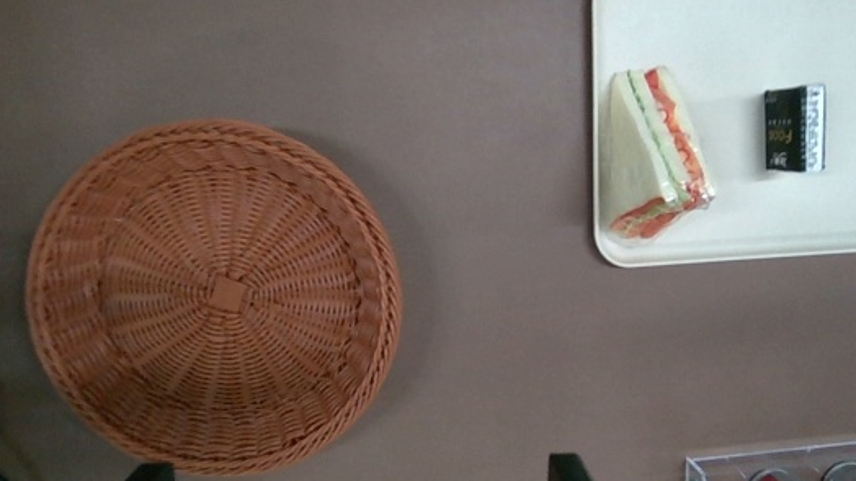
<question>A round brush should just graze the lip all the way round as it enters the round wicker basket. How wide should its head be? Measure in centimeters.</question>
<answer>27.4</answer>
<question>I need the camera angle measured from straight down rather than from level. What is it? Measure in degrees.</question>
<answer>10</answer>
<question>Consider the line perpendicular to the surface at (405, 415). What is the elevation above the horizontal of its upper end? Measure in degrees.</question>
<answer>90</answer>
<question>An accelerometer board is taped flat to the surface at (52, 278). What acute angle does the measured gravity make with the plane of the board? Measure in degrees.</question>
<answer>32</answer>
